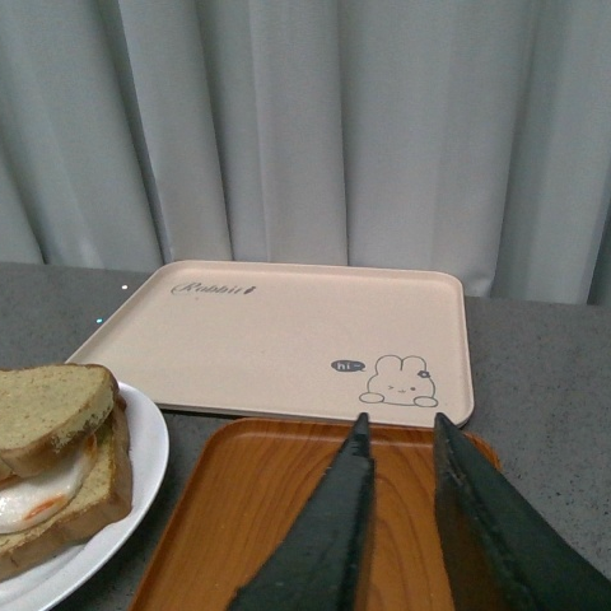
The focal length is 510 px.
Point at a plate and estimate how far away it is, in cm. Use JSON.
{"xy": [43, 586], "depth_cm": 26.6}
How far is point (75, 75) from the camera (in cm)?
52.7
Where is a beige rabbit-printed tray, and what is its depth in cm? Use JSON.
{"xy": [320, 343], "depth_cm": 51.4}
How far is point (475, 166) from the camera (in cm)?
53.0
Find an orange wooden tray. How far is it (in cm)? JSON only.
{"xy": [259, 470], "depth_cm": 37.4}
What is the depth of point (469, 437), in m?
0.388
